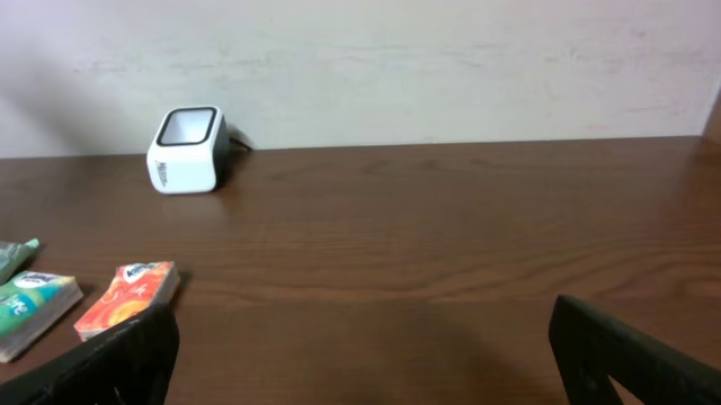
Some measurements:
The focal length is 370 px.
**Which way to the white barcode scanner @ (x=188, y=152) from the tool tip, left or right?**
left

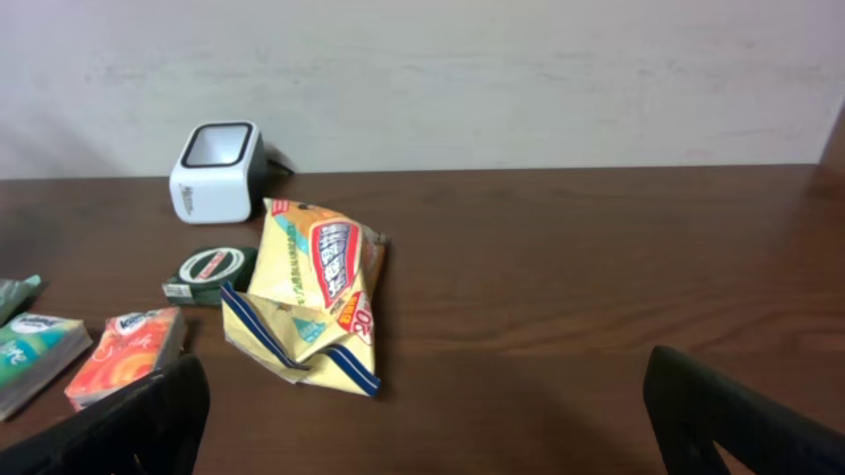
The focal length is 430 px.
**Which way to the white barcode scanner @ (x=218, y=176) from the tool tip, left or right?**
left

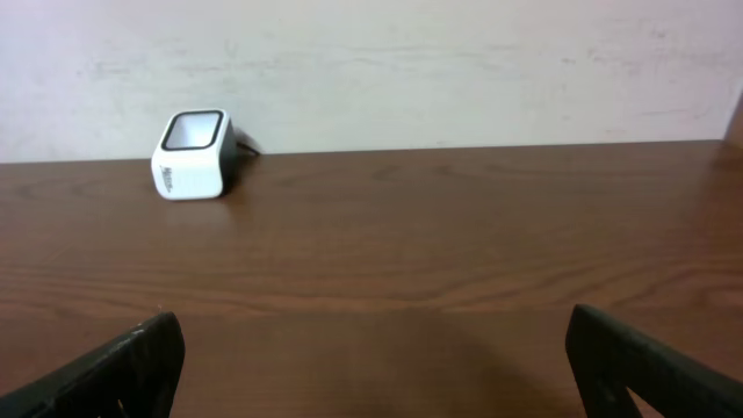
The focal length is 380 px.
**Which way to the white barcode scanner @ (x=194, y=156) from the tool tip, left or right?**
left

